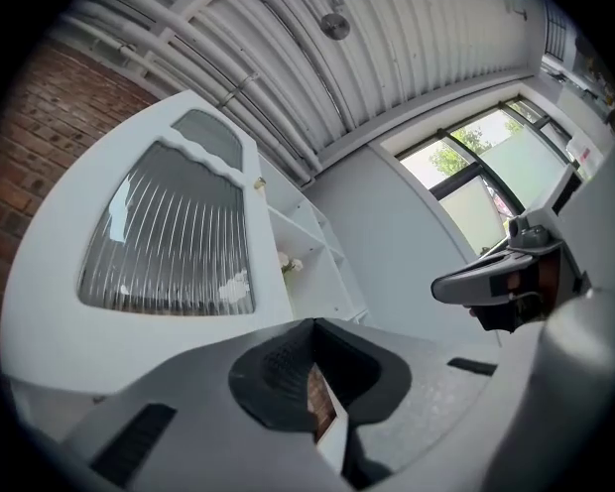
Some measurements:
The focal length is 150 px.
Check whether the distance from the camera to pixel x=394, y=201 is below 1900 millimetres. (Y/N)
Y
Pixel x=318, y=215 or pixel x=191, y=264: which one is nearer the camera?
pixel x=191, y=264
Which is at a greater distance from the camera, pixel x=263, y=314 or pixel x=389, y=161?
pixel x=389, y=161
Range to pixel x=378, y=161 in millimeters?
1314 millimetres
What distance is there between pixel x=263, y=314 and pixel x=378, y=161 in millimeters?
1673 millimetres
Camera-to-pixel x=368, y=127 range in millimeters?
1331 millimetres
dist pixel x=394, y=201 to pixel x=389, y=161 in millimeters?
477 millimetres
